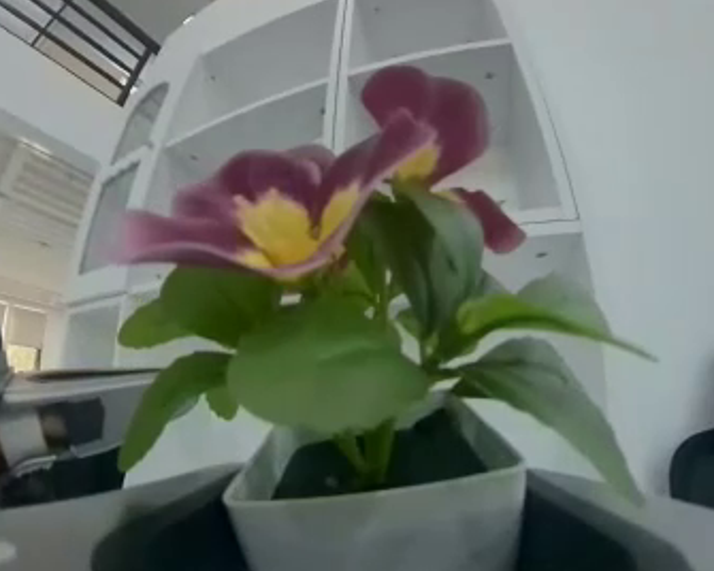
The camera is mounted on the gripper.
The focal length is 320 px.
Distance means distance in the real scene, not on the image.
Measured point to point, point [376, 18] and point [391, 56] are 0.105 m apart.
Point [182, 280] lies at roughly 0.076 m from the camera.
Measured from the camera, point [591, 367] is 0.273 m away.
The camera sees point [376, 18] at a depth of 0.604 m.
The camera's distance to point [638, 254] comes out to 0.439 m.
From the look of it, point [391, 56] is 0.694 m from the camera.
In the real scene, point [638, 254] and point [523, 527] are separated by 0.598 m, point to point.
